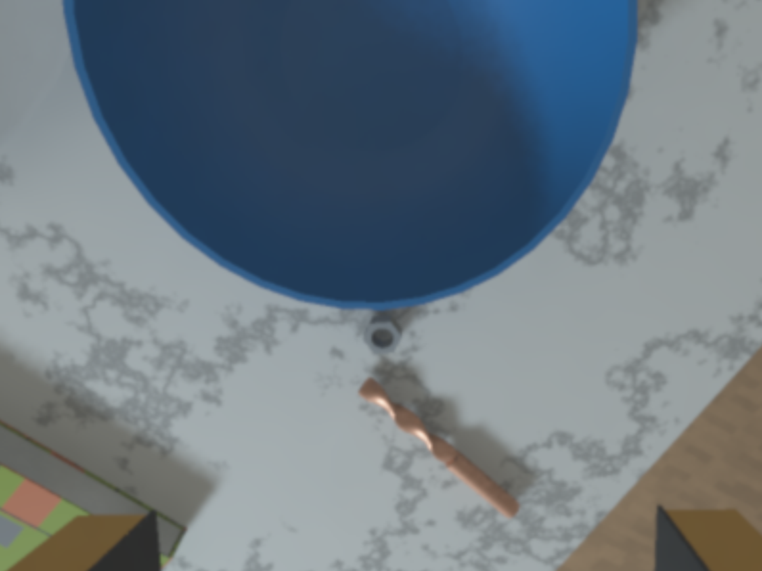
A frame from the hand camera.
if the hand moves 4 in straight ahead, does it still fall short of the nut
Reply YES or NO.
YES.

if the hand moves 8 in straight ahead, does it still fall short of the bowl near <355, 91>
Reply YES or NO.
NO.

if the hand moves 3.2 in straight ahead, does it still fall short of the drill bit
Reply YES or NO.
YES.

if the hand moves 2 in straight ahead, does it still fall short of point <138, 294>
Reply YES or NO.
YES.

